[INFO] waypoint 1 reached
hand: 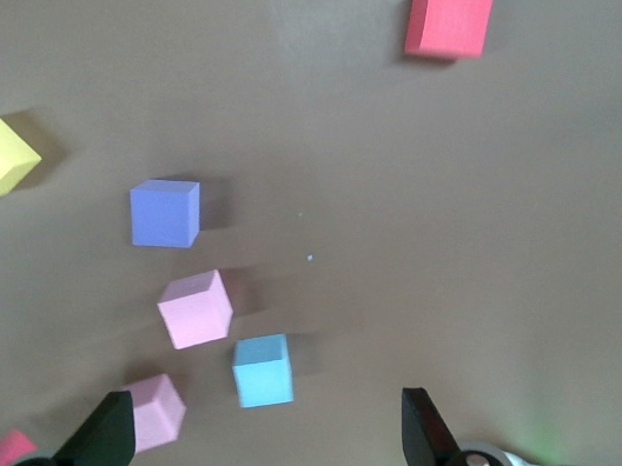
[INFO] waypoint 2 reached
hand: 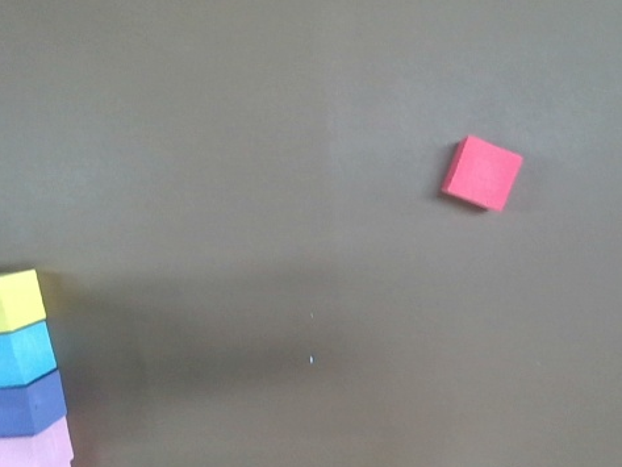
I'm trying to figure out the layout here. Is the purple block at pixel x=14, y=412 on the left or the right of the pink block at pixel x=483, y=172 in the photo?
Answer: left
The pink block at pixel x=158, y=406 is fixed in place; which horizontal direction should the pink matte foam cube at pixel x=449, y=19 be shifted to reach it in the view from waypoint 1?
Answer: left
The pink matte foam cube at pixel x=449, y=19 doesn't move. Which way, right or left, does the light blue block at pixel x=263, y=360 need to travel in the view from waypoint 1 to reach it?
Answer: right
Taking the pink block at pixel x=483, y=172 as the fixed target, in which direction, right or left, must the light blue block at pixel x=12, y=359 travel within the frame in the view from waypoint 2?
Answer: right
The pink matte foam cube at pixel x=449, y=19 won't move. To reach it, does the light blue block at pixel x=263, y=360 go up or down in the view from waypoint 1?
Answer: up
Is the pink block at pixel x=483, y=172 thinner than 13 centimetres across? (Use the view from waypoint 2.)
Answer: yes
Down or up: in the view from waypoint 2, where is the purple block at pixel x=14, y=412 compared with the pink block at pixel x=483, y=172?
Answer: down
